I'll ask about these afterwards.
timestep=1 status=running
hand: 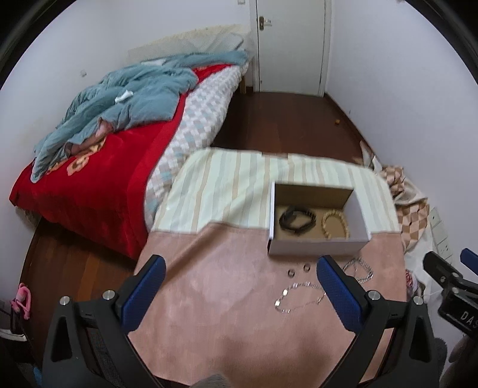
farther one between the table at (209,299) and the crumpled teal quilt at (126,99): crumpled teal quilt
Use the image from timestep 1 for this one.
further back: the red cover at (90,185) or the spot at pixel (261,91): spot at pixel (261,91)
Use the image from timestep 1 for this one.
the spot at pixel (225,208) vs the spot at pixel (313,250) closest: spot at pixel (313,250)
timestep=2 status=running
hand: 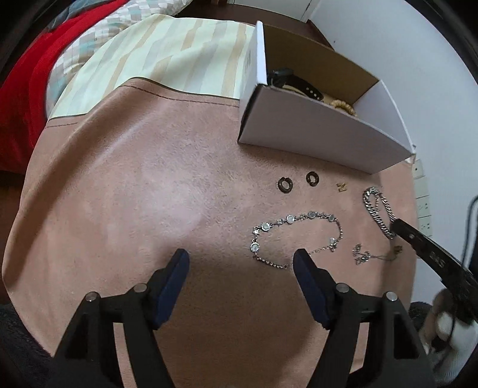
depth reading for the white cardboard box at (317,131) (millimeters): 126
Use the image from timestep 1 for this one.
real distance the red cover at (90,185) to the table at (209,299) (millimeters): 464
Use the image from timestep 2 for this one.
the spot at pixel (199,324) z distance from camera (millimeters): 115
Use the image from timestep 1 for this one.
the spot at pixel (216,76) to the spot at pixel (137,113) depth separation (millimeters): 485
